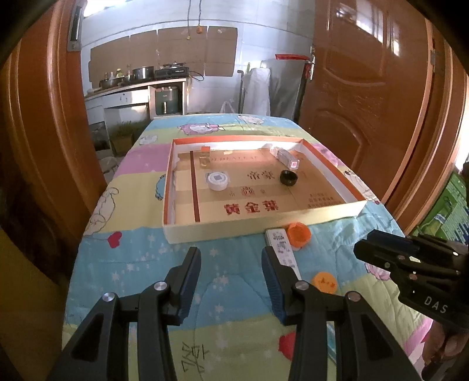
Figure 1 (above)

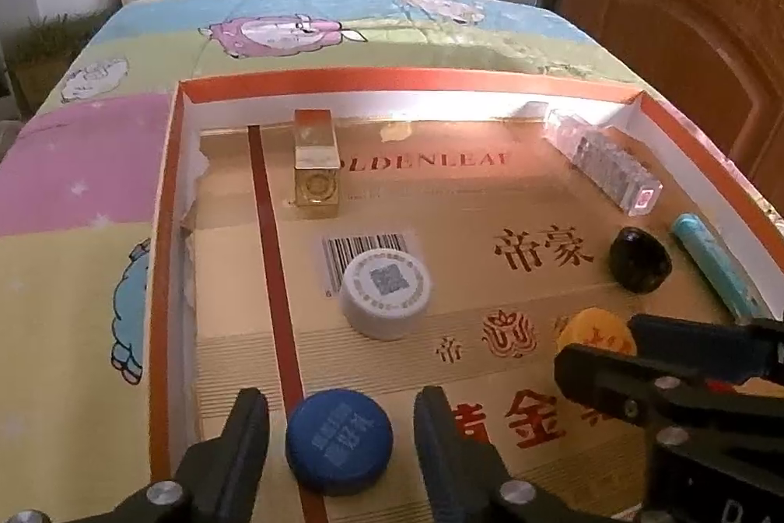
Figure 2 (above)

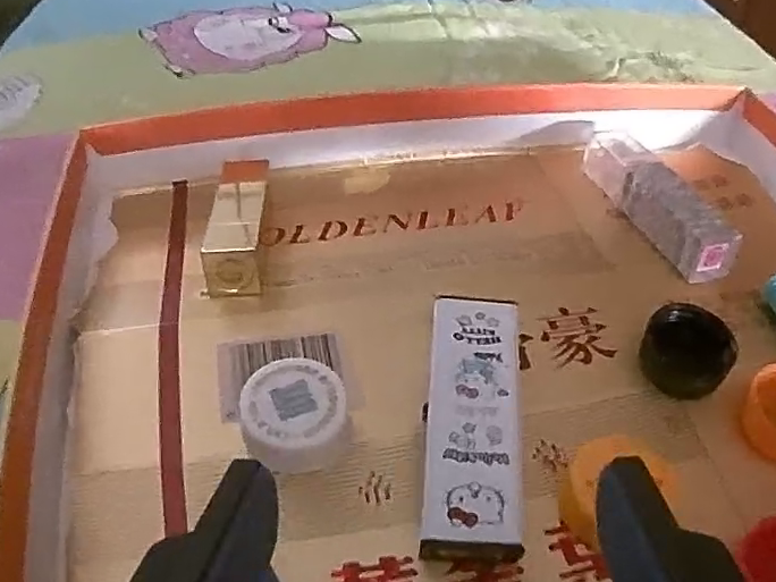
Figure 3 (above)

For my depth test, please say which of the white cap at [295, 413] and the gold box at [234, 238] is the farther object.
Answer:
the gold box
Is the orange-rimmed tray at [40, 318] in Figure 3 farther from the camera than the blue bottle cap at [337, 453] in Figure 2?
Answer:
yep
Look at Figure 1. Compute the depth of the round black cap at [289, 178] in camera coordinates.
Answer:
about 284 millimeters
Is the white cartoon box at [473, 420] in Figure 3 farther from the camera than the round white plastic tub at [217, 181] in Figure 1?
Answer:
nope
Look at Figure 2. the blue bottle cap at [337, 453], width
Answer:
about 29 millimeters
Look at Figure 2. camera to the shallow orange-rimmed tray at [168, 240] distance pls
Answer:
about 155 millimeters
